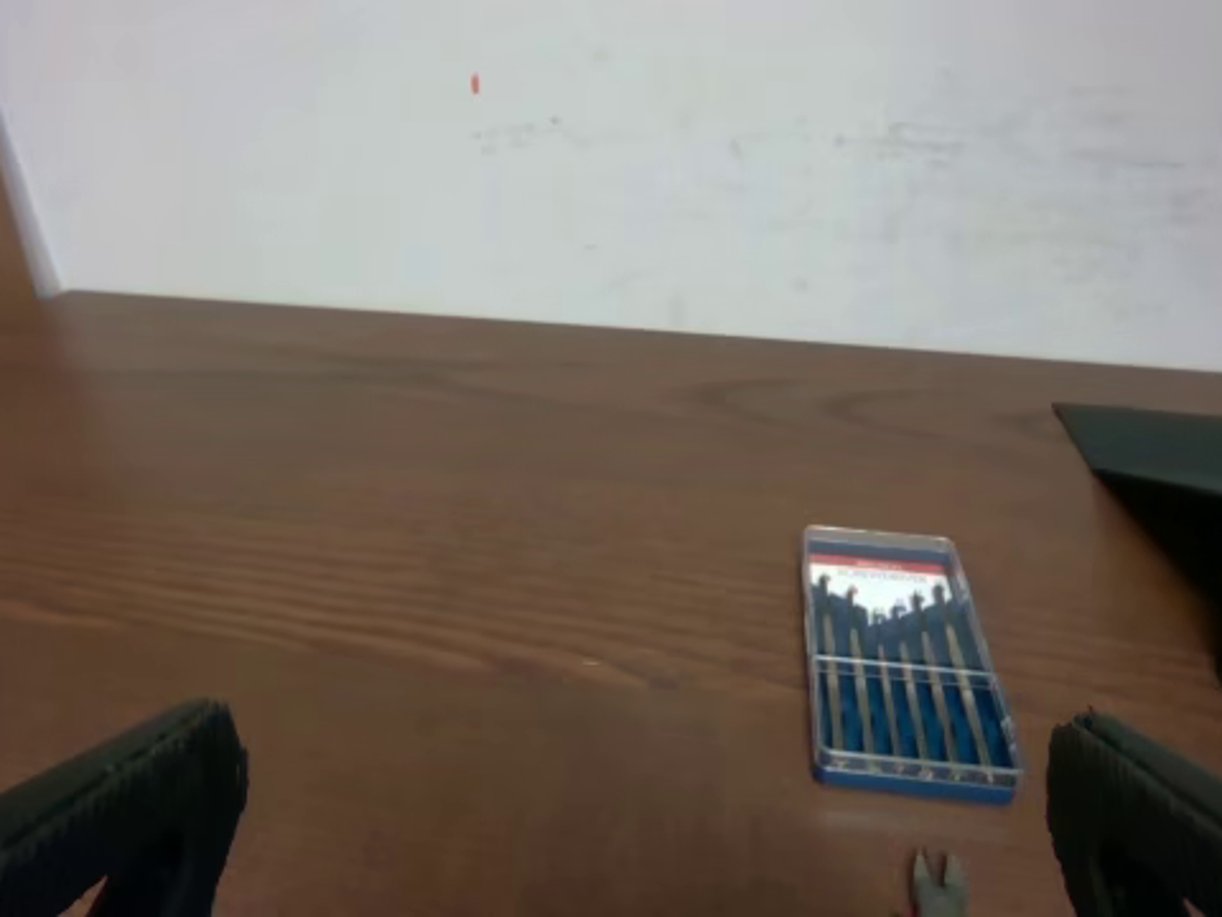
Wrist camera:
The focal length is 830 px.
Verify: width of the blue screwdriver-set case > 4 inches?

no

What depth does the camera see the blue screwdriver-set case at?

around 12.5 inches

